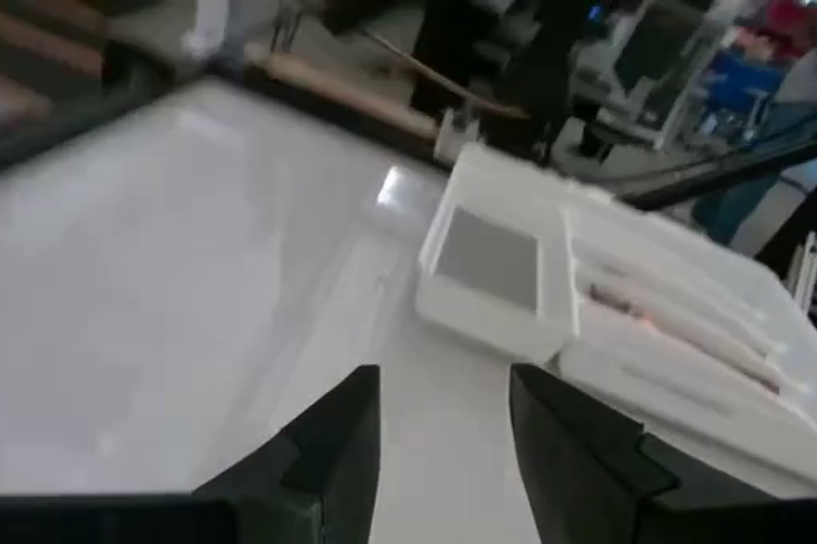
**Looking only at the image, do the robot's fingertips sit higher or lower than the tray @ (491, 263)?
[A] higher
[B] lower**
B

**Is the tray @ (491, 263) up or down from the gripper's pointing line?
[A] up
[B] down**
B

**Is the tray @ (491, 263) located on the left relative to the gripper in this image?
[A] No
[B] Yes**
A

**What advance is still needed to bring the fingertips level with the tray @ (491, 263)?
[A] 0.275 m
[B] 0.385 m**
B

